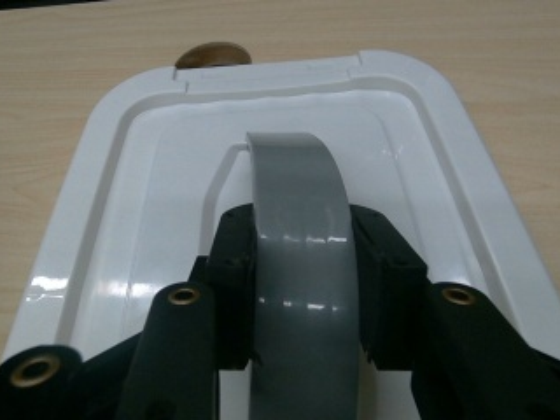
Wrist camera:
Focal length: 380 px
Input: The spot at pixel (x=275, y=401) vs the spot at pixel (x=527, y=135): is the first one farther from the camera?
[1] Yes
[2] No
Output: [2]
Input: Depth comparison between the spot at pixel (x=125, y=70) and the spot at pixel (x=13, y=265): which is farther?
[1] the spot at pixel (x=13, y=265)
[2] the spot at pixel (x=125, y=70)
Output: [2]
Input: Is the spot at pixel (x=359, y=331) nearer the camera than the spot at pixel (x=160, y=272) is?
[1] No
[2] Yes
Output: [2]
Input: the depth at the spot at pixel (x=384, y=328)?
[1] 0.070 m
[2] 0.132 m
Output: [1]
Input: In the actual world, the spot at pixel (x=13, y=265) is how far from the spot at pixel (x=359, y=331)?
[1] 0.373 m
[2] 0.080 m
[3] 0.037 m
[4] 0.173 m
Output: [4]
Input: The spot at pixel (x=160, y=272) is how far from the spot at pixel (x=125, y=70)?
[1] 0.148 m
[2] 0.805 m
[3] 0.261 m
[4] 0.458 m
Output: [1]
